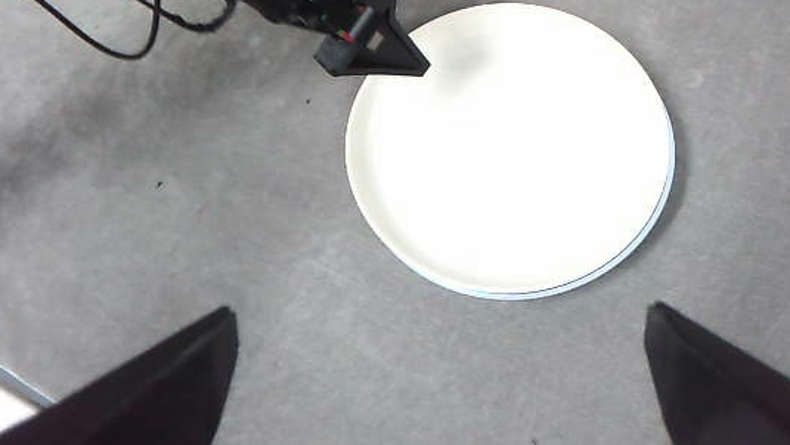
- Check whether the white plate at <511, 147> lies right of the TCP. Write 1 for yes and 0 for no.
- 1
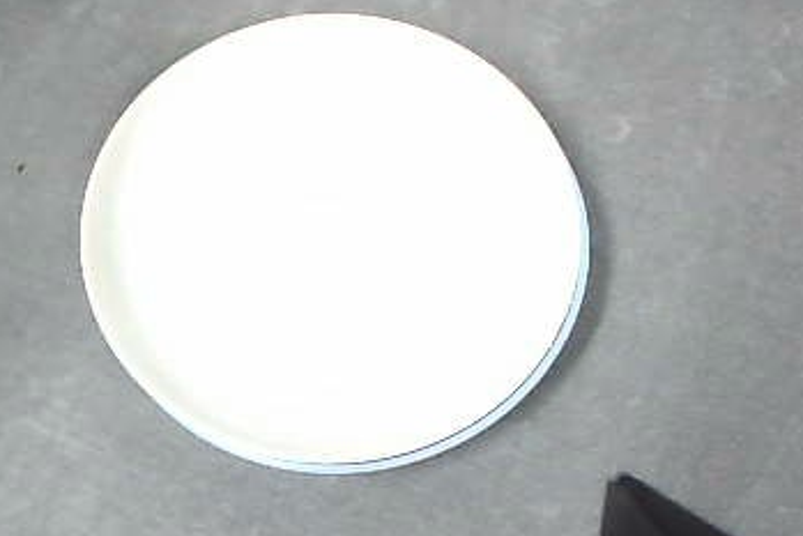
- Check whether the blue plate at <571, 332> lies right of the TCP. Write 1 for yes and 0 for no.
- 1
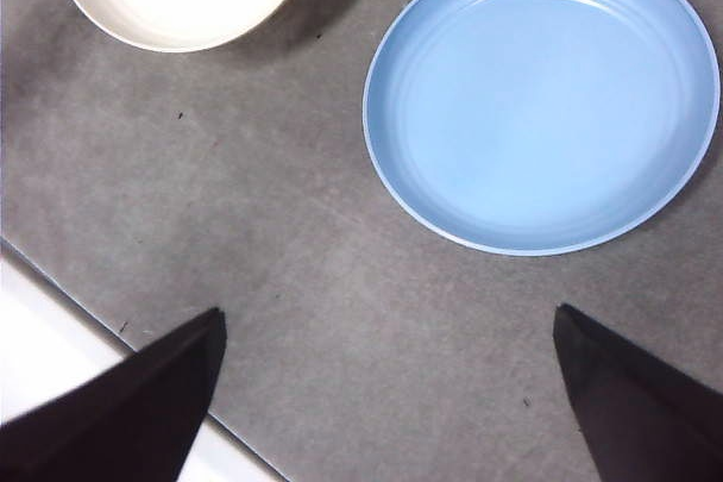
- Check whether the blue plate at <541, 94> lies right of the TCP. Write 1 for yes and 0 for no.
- 1
